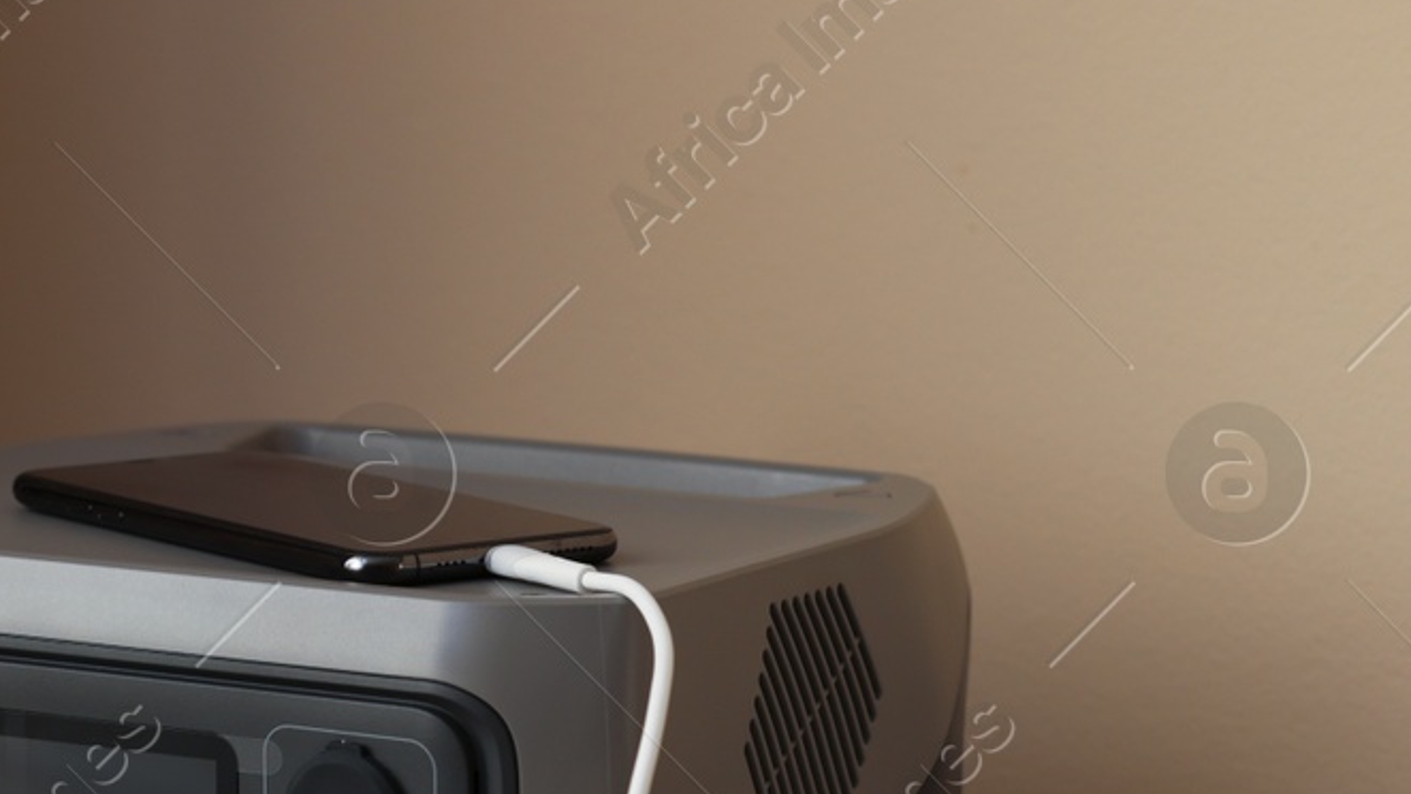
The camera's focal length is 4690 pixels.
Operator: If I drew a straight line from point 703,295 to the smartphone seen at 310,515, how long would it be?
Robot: Approximately 27.6 cm.
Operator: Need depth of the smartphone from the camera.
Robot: Approximately 103.6 cm.
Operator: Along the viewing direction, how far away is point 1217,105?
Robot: Approximately 119.6 cm.
